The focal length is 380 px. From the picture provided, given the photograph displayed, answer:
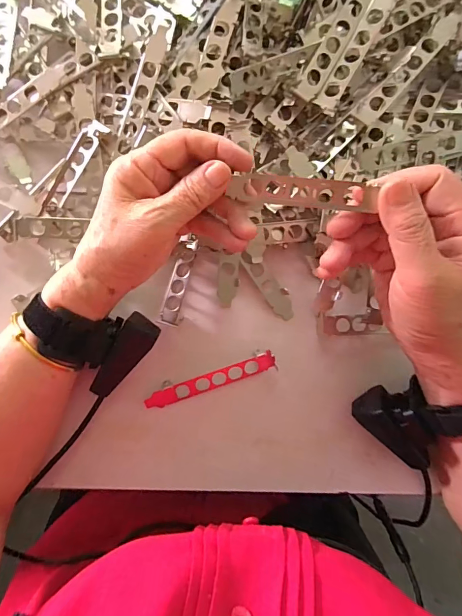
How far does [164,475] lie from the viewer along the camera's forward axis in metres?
0.35

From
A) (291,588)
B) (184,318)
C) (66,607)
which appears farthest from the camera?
(184,318)

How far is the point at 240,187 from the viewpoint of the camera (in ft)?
0.87

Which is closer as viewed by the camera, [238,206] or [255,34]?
[238,206]

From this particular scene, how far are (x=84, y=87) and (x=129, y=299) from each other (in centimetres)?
18.9

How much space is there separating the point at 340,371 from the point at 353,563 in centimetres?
14.5

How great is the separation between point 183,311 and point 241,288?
5.7 centimetres

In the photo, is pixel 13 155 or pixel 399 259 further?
pixel 13 155

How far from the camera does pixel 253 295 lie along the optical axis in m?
0.36

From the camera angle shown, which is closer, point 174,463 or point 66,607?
point 66,607

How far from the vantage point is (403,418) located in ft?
1.04

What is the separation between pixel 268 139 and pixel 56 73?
191 millimetres

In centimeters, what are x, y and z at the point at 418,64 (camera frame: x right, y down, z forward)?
(15.6, -20.6, 33.2)

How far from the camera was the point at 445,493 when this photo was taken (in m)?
0.35

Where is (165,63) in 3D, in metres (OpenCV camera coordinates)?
(-0.056, -0.206, 0.312)

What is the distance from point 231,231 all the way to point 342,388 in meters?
0.18

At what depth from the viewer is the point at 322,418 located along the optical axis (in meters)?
0.36

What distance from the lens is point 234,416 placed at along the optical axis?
13.97 inches

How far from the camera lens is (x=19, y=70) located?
321mm

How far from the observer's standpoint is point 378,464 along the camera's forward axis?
1.198 feet

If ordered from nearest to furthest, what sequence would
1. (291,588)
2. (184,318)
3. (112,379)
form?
(291,588) → (112,379) → (184,318)

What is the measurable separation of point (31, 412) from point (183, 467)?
0.15 m

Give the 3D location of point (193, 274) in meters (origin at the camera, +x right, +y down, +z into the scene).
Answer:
(-0.036, -0.032, 0.350)
